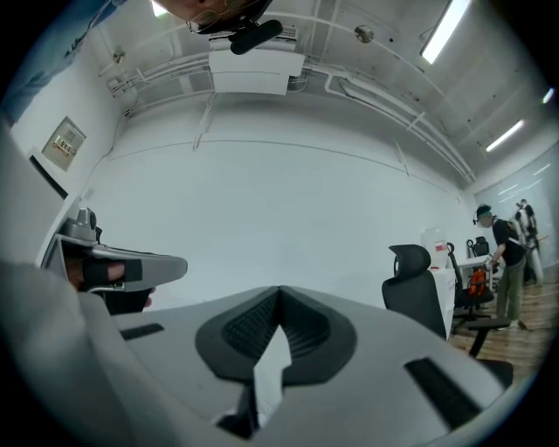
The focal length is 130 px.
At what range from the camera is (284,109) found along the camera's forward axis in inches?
50.81

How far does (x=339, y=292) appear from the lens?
0.829m

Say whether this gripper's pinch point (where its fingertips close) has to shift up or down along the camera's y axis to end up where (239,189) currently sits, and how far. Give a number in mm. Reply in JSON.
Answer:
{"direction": "up", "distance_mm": 303}

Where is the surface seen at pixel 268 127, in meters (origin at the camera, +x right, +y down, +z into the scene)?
(-0.094, -0.966, 1.178)

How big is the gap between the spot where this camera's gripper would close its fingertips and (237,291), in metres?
0.825

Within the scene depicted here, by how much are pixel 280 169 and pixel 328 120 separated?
1037 millimetres

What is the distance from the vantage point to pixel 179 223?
868mm

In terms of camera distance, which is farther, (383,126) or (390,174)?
(383,126)

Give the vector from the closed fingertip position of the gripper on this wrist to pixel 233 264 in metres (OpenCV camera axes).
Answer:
(-0.286, 0.229, 0.725)

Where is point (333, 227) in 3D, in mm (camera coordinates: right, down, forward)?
(418, 37, 955)

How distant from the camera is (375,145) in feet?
4.196

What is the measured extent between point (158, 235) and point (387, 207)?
6.619ft

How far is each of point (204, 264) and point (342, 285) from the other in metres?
0.981

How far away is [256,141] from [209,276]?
1.187 meters

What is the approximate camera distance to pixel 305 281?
83.7 centimetres

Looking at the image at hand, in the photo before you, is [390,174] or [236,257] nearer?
[236,257]

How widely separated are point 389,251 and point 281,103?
6.622 ft

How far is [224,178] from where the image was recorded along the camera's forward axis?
988mm

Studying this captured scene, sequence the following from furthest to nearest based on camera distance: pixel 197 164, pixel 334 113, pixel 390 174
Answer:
pixel 334 113 > pixel 390 174 > pixel 197 164

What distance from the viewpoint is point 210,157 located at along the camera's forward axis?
1.032m

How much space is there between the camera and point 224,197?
3.110 ft

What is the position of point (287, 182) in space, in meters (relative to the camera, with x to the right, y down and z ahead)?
(0.079, -0.315, 1.021)

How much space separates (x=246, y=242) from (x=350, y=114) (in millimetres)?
2127

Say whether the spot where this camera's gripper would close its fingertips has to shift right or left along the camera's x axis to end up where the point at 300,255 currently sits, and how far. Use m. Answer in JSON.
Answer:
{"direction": "right", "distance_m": 0.159}

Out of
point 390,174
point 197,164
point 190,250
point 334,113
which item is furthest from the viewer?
point 334,113

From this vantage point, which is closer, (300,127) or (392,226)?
(392,226)

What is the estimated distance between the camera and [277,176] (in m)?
1.028
